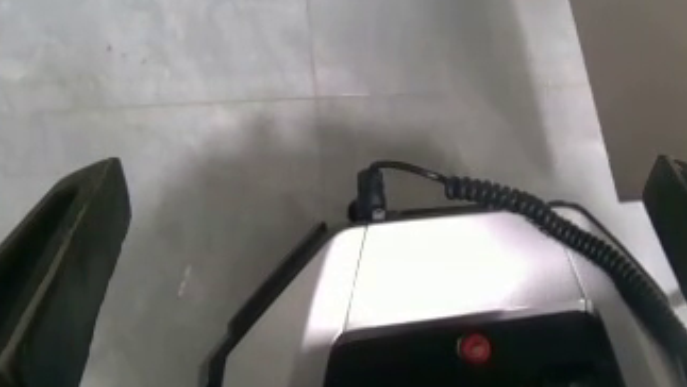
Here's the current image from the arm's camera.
the floor tiles located at [88, 37] depth value: 31.0 in
pixel [643, 292] depth value: 25.6 in
pixel [205, 124] depth value: 32.0 in
pixel [488, 5] depth value: 35.8 in
